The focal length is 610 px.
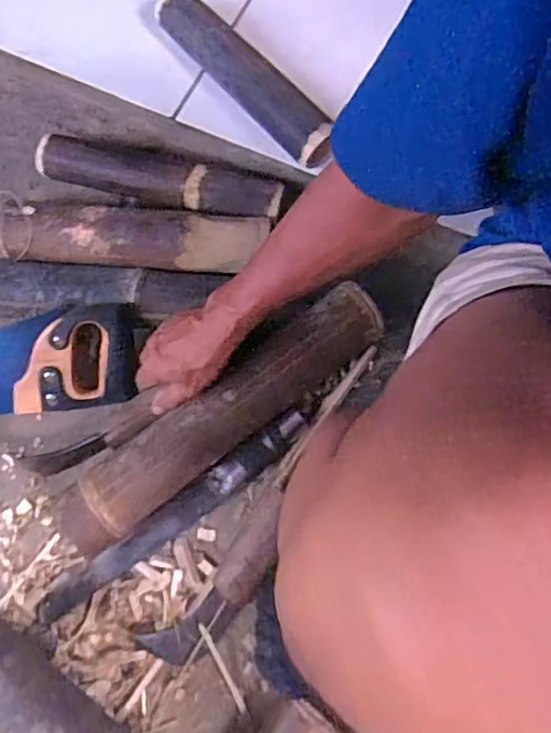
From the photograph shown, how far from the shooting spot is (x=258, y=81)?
2.281 ft

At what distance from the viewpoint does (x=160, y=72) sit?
29.14 inches

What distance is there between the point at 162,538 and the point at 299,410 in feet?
0.633

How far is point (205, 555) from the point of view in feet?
2.171

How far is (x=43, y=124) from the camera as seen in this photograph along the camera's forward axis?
0.749 m

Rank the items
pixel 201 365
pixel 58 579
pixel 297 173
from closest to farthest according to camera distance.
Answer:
pixel 201 365
pixel 58 579
pixel 297 173

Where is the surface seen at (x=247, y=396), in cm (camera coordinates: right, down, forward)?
(-3.1, 2.7, 62.8)

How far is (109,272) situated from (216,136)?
0.225 metres

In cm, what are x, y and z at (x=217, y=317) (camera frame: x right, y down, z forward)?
(-5.4, -4.6, 55.5)

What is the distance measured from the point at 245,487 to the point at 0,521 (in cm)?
26.6

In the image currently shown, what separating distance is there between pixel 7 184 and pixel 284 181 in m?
0.364

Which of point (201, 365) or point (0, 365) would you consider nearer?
point (201, 365)

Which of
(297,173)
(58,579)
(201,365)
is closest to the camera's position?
(201,365)

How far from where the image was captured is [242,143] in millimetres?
725

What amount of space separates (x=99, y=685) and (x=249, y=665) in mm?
145

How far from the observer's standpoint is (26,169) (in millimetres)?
750

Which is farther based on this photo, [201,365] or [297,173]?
[297,173]

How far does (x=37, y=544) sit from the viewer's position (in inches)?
25.80

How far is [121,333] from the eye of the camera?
0.653 metres

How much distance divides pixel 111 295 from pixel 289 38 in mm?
481

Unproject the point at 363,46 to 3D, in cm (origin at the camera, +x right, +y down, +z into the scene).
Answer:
(13.0, -46.9, 85.9)

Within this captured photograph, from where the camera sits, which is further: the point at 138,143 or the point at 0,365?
the point at 138,143

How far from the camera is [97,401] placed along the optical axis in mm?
671
